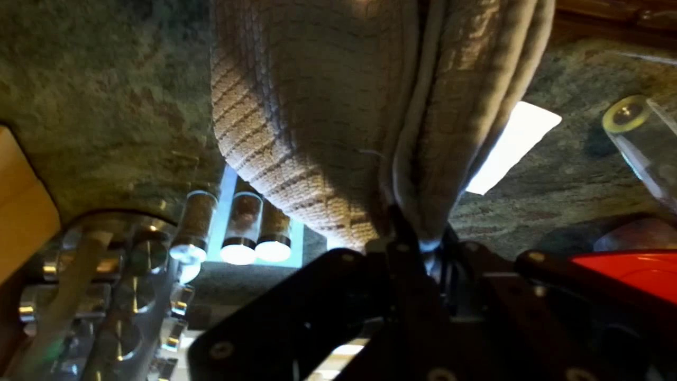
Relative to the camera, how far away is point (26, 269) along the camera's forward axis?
1.676 feet

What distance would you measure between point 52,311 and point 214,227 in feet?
0.691

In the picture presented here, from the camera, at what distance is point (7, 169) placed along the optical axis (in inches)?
17.05

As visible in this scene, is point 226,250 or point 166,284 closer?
point 226,250

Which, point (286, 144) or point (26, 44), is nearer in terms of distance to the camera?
point (286, 144)

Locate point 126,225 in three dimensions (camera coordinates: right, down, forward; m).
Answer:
(-0.302, 0.047, 0.547)

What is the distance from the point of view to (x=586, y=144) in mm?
482

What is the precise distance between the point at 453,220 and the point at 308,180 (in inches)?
18.55

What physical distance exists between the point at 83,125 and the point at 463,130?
1.475 feet

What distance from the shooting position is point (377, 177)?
161 millimetres

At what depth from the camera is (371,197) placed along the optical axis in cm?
16.3

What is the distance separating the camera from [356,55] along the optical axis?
15.9 centimetres

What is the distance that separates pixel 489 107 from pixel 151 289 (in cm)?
51.0

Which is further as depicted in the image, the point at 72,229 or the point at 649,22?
the point at 72,229

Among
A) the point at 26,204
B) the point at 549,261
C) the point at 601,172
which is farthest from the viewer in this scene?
the point at 601,172

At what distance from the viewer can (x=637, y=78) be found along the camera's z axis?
412 mm

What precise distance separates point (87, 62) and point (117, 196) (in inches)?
8.08

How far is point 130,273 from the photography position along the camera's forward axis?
52.3 cm

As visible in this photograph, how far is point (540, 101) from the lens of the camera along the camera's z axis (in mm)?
432

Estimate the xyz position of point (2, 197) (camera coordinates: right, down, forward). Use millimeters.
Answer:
(-374, 5, 429)

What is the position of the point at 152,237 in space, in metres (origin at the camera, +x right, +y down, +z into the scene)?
(-0.268, 0.065, 0.552)

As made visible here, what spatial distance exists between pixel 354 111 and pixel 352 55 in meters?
0.023

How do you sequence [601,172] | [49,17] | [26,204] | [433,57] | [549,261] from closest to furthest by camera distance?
1. [549,261]
2. [433,57]
3. [49,17]
4. [26,204]
5. [601,172]
